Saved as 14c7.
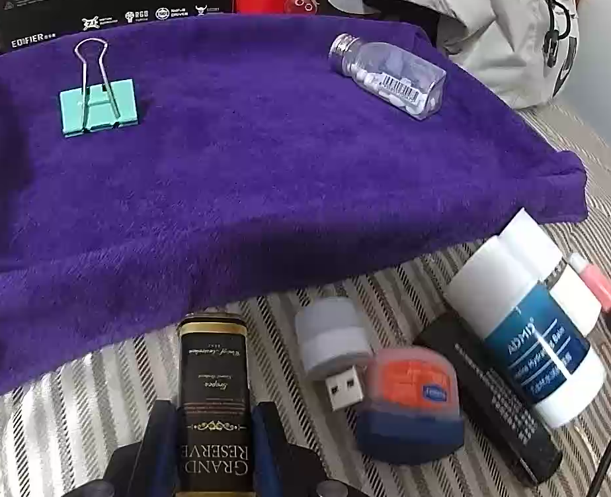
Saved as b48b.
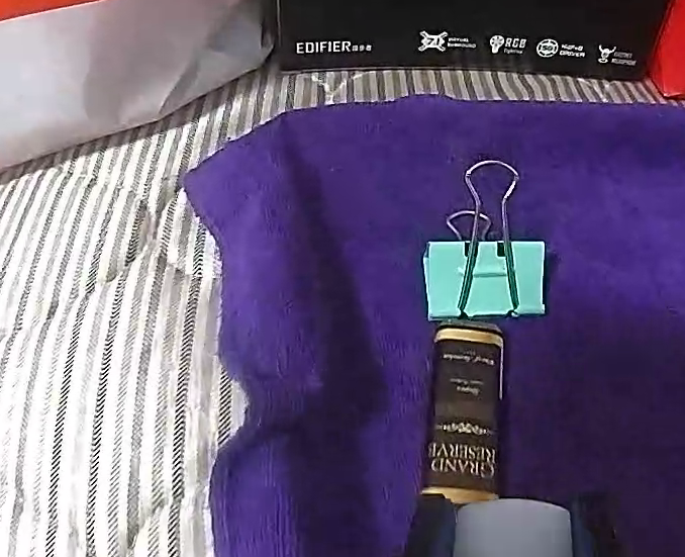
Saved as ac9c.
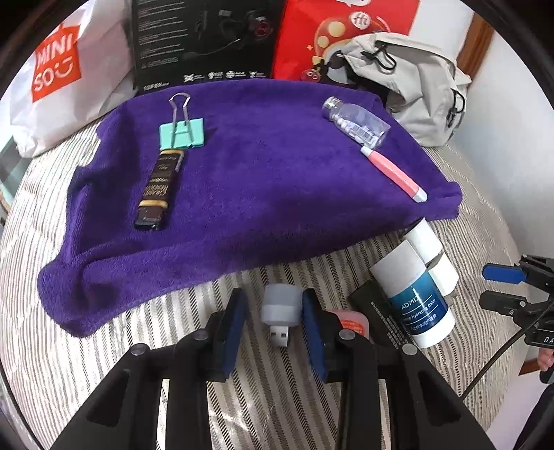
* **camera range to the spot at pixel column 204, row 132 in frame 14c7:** 0.208 metres
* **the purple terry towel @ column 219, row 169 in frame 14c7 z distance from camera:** 0.189 metres
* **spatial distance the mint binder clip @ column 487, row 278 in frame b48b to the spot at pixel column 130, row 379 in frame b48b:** 0.132 metres
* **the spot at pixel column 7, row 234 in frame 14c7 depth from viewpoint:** 0.136 metres
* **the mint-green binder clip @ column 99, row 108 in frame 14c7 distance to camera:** 0.192 metres
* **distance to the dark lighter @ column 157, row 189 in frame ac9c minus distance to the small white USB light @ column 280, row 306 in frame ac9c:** 0.029 metres
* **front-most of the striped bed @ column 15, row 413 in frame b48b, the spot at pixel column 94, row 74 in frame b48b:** The striped bed @ column 15, row 413 in frame b48b
